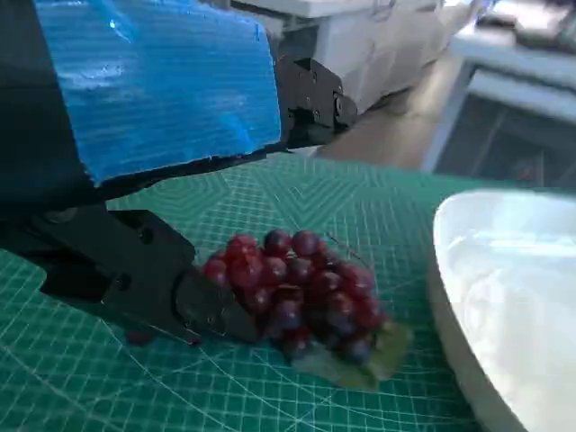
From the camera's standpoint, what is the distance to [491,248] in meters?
0.31

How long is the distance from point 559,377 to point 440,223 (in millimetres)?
122

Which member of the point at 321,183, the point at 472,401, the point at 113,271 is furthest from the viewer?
the point at 321,183

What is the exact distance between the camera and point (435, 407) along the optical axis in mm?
197

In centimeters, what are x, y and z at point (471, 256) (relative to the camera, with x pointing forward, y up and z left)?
(29.6, -3.3, -15.5)

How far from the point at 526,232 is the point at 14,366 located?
1.260 ft

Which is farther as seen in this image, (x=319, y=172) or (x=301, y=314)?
(x=319, y=172)

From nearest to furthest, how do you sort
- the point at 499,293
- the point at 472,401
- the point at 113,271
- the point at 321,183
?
1. the point at 113,271
2. the point at 472,401
3. the point at 499,293
4. the point at 321,183

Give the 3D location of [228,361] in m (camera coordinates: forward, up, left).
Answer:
(0.202, -0.082, 0.034)

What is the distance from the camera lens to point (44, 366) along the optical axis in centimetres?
18.5

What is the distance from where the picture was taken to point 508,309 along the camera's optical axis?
0.26 metres

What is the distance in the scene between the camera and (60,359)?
7.43 inches

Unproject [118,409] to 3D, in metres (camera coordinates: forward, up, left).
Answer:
(0.173, -0.095, 0.084)

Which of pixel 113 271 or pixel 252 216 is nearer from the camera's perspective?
pixel 113 271

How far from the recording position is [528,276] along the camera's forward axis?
296 millimetres

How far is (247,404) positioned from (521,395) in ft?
0.55

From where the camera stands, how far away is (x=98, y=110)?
0.05m

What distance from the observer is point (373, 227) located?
1.091ft

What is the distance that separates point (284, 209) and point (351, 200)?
0.253ft

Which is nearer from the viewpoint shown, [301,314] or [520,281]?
[301,314]

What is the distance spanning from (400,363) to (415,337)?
0.03m

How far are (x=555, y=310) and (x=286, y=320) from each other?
225 mm

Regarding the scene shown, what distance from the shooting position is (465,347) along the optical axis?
0.17 m
